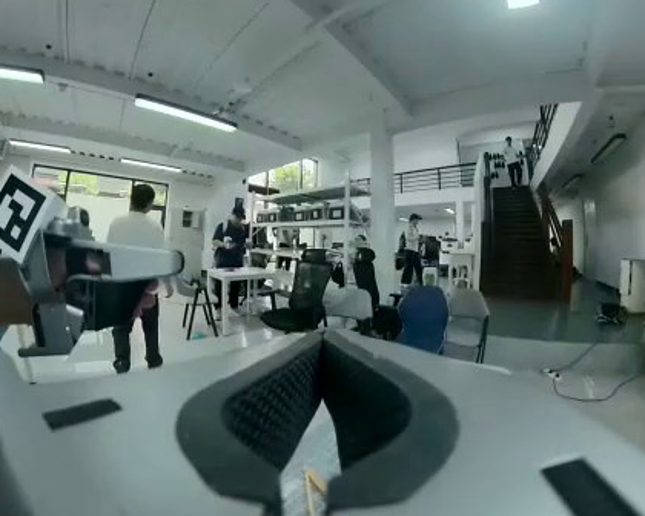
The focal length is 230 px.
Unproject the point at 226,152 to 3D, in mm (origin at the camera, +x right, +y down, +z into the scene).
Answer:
(-1907, -2025, 4041)

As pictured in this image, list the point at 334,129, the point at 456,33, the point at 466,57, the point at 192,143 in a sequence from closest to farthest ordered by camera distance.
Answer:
the point at 456,33, the point at 466,57, the point at 334,129, the point at 192,143

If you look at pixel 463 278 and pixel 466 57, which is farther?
pixel 463 278

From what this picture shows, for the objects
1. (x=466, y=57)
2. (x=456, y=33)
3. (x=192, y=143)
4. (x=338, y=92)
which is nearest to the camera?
(x=456, y=33)

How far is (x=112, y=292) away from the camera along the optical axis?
19.8 cm

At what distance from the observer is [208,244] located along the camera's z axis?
570.2cm

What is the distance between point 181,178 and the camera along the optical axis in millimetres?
5010

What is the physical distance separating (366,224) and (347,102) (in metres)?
1.515

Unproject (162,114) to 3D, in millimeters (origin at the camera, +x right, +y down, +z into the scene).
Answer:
(-2223, -1884, 2400)

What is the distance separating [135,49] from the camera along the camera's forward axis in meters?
1.207

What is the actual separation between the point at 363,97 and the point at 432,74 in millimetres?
817

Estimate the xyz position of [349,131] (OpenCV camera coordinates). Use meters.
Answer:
(0.368, -1.706, 2.816)

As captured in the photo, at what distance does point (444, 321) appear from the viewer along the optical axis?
1741 mm

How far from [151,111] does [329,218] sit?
282.7 cm

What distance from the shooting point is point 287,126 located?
3002 mm

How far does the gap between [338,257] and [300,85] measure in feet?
6.422

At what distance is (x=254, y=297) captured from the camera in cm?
365.6

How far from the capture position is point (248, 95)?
7.200 ft

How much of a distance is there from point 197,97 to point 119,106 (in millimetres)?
1185

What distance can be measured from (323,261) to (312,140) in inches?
79.37

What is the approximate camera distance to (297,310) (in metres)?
2.460

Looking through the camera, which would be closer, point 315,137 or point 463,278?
point 315,137
